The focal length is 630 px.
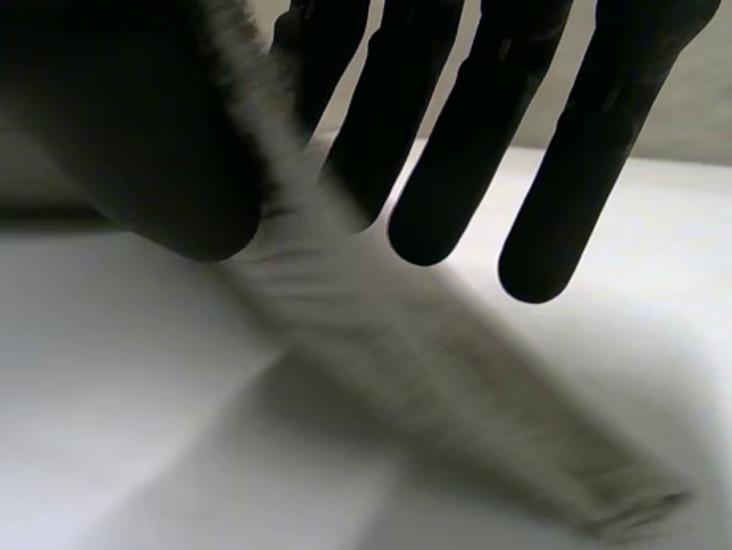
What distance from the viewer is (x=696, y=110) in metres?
0.530

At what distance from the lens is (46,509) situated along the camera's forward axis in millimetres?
198

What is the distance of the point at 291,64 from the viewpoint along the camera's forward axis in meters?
0.132

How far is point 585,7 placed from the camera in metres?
0.539
